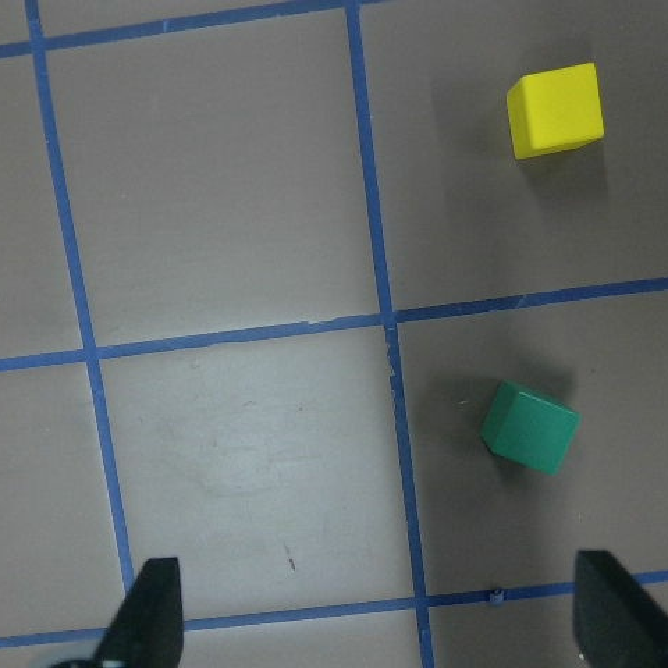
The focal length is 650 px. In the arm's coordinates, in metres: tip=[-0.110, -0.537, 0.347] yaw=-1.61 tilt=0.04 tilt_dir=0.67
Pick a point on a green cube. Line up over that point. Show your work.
Green cube: at (530, 426)
Spot straight below the gripper: (355, 372)
Gap right in the image ≈ 0.124 m
Gap up in the image ≈ -0.034 m
Image right, in the arm's axes = (cos(yaw), sin(yaw)) = (cos(-1.61), sin(-1.61)) = (-0.039, -0.999)
Image up, in the arm's axes = (-sin(yaw), cos(yaw)) = (0.999, -0.039)
Move = gap right * image right + gap up * image up = 0.124 * (-0.039, -0.999) + (-0.034) * (0.999, -0.039) = (-0.039, -0.123) m
New position = tip + move = (-0.110, -0.537) + (-0.039, -0.123) = (-0.149, -0.660) m
Length of the move = sqrt((-0.039)^2 + (-0.123)^2) = 0.129 m
Already lined up (within 0.02 m)? 0.129 >= 0.02, so no
